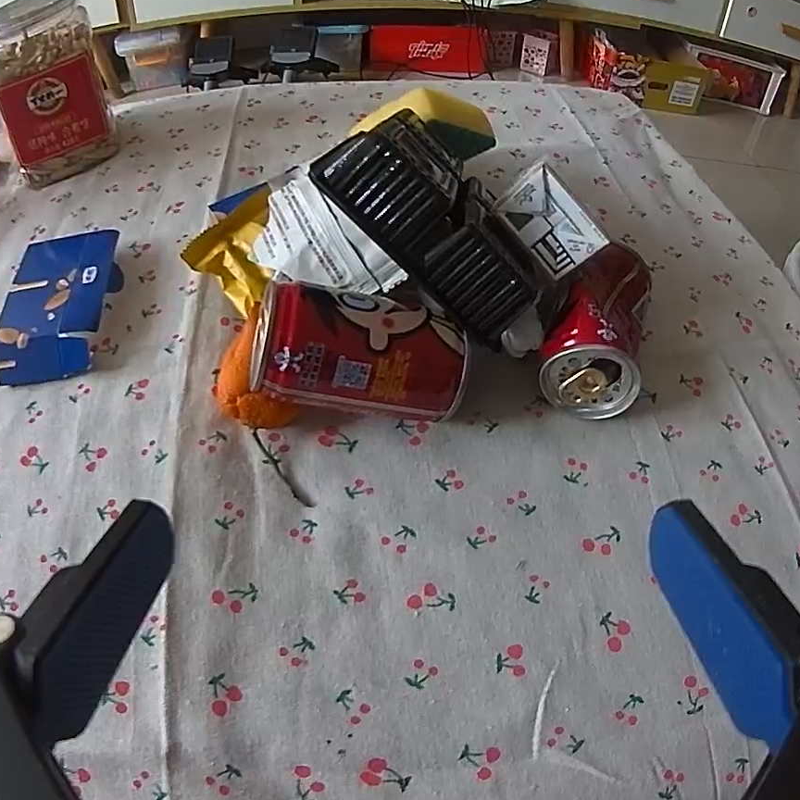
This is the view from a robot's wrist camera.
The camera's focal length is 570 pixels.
Question: What's the red drink can seen at x=327, y=346's width? (Unit: cm)
Answer: 4.7 cm

Question: The red drink can seen at x=327, y=346 — real length? (Unit: cm)
Answer: 8.7 cm

Question: Of the nut jar seen at x=39, y=67 and the red drink can seen at x=327, y=346, which sits deeper in the scene?
Answer: The nut jar

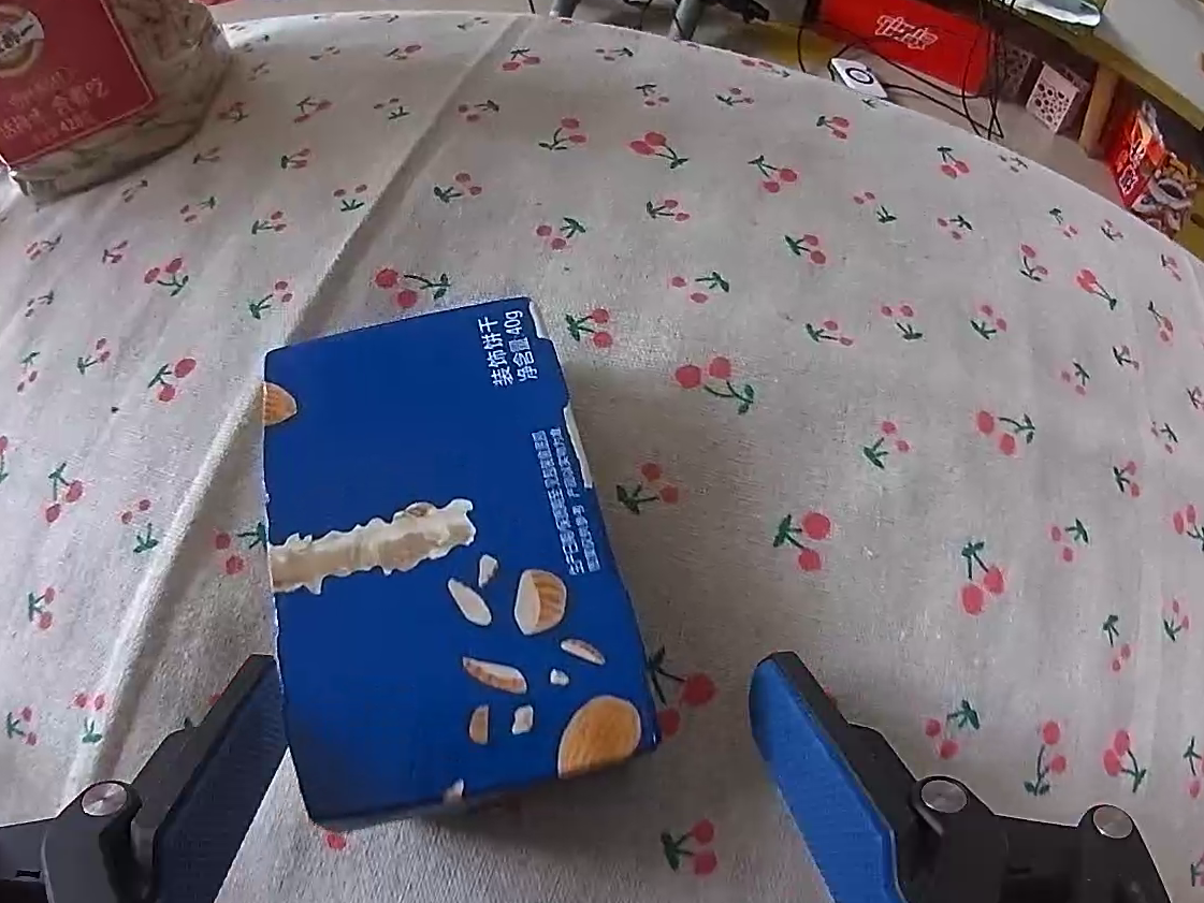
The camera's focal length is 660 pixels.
Question: What's the blue carton's width? (Unit: cm)
Answer: 5.6 cm

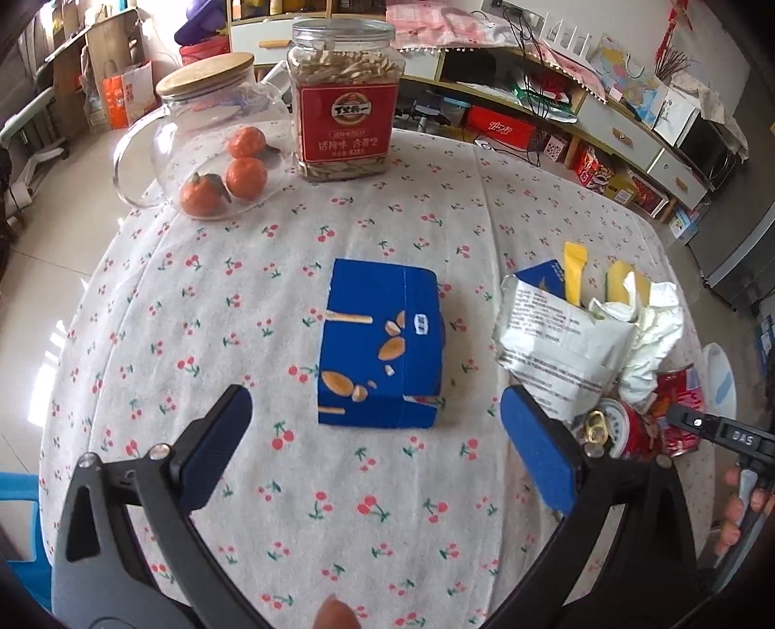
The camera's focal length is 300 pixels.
Question: What's the blue box seen at x=383, y=328's width? (Unit: cm)
Answer: 6.9 cm

